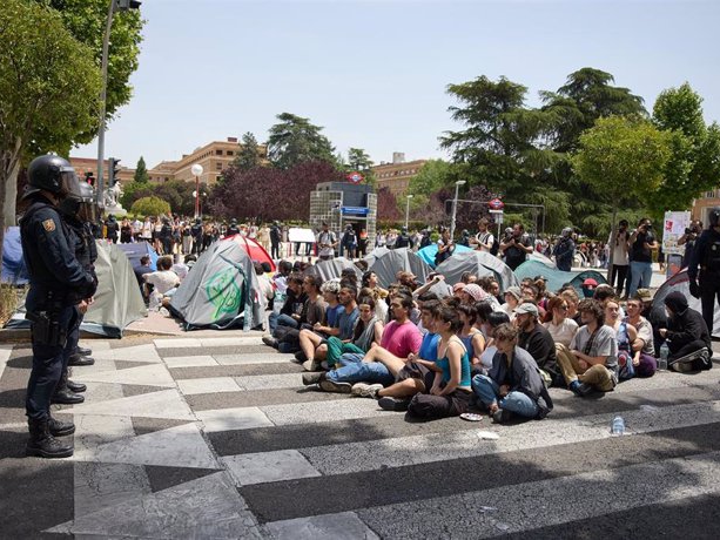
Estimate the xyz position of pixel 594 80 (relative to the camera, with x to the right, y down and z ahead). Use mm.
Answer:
(18326, -14797, 50946)

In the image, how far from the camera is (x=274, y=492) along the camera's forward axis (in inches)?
166

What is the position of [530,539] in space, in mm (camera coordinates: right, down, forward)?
(949, 1501, 3641)

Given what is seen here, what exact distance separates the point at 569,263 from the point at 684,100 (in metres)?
29.2

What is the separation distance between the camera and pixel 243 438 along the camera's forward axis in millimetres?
5287

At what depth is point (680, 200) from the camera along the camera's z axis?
38719 millimetres

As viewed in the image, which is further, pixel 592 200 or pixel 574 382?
pixel 592 200

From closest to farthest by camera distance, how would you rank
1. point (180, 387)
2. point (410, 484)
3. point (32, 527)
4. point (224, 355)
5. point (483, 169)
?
point (32, 527) < point (410, 484) < point (180, 387) < point (224, 355) < point (483, 169)

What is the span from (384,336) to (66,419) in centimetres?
331

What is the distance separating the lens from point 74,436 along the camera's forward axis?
206 inches

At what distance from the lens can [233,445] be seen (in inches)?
201

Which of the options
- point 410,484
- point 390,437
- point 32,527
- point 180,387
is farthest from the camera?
point 180,387

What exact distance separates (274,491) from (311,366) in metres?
3.55

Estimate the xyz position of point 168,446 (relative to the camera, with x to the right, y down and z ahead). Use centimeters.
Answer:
(-147, 136, 505)

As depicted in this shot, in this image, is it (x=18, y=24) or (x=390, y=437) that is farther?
(x=18, y=24)

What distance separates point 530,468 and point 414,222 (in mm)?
69055

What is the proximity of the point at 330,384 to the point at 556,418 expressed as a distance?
2.28 m

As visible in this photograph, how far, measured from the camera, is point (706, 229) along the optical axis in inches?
341

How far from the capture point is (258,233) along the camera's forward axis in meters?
39.2

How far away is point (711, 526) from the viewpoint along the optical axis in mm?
3853

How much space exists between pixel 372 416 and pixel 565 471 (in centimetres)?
191

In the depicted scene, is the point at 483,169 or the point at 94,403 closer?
the point at 94,403

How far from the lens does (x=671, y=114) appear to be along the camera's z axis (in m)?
39.5
